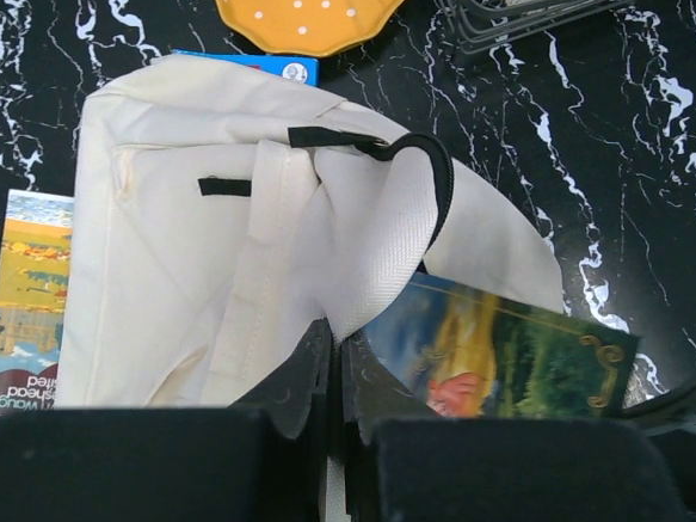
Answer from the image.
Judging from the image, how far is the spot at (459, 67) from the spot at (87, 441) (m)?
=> 0.468
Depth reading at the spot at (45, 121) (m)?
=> 0.445
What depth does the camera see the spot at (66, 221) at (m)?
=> 0.394
